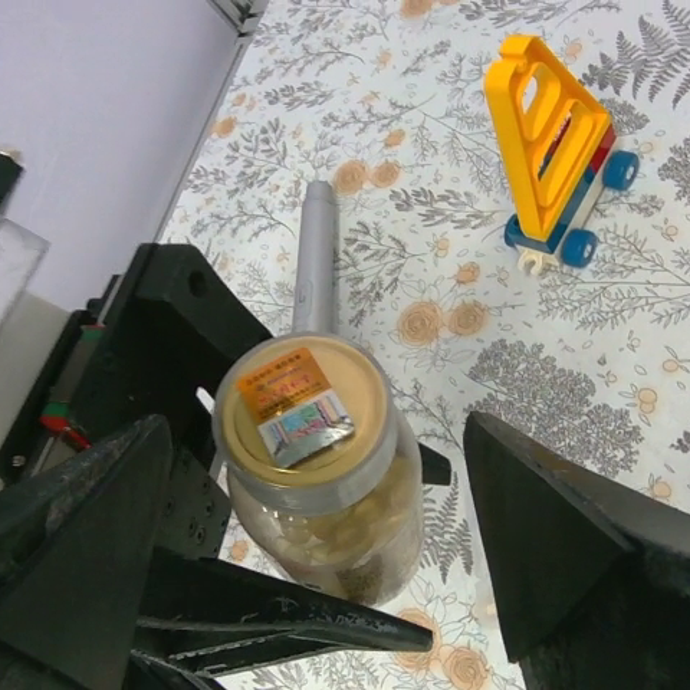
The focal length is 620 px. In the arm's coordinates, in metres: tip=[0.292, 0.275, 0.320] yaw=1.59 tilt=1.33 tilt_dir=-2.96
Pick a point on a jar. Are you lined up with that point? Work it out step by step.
Jar: pixel (328, 502)
Going straight down, the gripper lands at: (315, 428)
Error right in the picture ~ 0.009 m
Error up in the picture ~ -0.020 m
Picture right, in the arm's axes = (cos(yaw), sin(yaw)) = (cos(1.59), sin(1.59)) = (-0.019, 1.000)
Picture up, in the arm's axes = (-sin(yaw), cos(yaw)) = (-1.000, -0.019)
Move = error right * picture right + error up * picture up = 0.009 * (-0.019, 1.000) + (-0.020) * (-1.000, -0.019) = (0.020, 0.009) m
Target = tip + move = (0.292, 0.275) + (0.020, 0.009) = (0.312, 0.284) m
Distance to move = sqrt(0.020**2 + 0.009**2) = 0.022 m
Lined up (within 0.02 m)? 0.022 >= 0.02, so no
